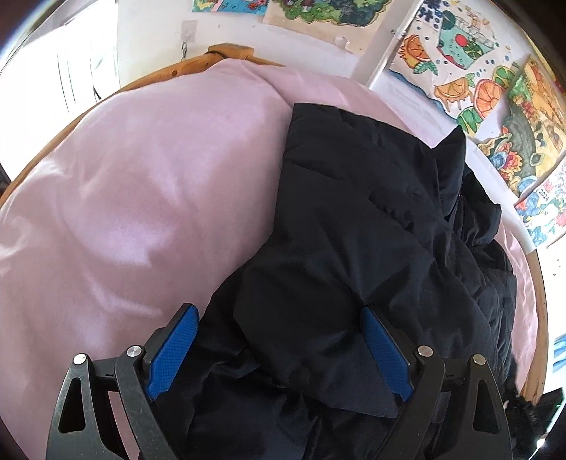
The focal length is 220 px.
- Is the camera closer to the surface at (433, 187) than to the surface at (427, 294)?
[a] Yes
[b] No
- [b] No
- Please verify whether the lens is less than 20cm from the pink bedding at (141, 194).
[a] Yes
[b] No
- [a] Yes
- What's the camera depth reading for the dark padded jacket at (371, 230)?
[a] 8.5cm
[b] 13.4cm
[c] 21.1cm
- [b] 13.4cm
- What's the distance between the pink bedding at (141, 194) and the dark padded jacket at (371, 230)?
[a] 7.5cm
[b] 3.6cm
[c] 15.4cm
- [c] 15.4cm
